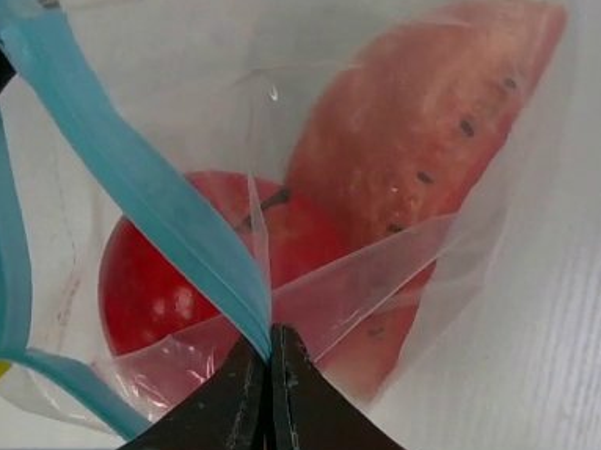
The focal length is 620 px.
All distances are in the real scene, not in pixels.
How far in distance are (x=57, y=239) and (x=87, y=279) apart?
0.090ft

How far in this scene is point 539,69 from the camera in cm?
24.9

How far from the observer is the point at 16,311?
0.17m

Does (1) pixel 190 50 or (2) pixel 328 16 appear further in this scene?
(1) pixel 190 50

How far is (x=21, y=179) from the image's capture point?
32.1 centimetres

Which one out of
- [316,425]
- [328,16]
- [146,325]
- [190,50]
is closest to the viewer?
[316,425]

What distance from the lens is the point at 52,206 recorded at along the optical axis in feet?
1.04

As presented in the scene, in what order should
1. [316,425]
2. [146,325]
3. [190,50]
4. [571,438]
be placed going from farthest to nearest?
[190,50] > [571,438] > [146,325] > [316,425]

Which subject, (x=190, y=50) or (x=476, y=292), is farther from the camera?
(x=190, y=50)

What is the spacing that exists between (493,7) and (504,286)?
113 mm

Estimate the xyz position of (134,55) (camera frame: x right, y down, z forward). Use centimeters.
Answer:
(-8.3, -8.5, 30.8)

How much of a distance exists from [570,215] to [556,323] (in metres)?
0.04

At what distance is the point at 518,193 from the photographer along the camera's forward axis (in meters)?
0.25

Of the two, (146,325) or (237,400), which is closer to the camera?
(237,400)

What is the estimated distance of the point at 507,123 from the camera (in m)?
0.24

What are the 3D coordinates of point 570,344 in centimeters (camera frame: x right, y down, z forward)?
(10.7, 4.7, 24.4)

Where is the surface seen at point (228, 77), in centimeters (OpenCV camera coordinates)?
(-3.4, -6.9, 29.0)

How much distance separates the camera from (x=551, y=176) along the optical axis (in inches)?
9.78

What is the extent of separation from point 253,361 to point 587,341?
178 mm

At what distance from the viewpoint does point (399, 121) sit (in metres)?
0.25

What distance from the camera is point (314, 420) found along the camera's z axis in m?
0.09

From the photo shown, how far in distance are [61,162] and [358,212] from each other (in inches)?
6.57

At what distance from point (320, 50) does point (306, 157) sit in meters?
0.05
